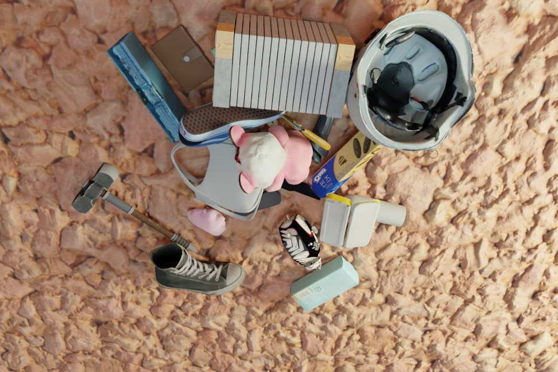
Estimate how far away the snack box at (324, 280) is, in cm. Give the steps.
Edges: (293, 299), (354, 267)
Actual size parallel to the image plane ≈ 18.1 cm
Size in the image = √((354 − 293)² + (299 − 267)²) = 69 px
Focal length ≈ 530 px
Depth = focal length × actual size / size in the image = 530 × 18.1 / 69 = 139.0 cm
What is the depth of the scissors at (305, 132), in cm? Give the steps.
Edges: (281, 116), (330, 148)
Actual size parallel to the image plane ≈ 11.7 cm
Size in the image = √((330 − 281)² + (148 − 116)²) = 59 px
Depth = focal length × actual size / size in the image = 530 × 11.7 / 59 = 105.1 cm
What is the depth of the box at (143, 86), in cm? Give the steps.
Edges: (112, 46), (179, 140)
Actual size parallel to the image plane ≈ 23.7 cm
Size in the image = √((179 − 112)² + (140 − 46)²) = 115 px
Depth = focal length × actual size / size in the image = 530 × 23.7 / 115 = 109.2 cm
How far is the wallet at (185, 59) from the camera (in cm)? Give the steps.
Edges: (165, 35), (202, 83)
Actual size parallel to the image plane ≈ 12.6 cm
Size in the image = √((202 − 165)² + (83 − 35)²) = 61 px
Depth = focal length × actual size / size in the image = 530 × 12.6 / 61 = 109.5 cm
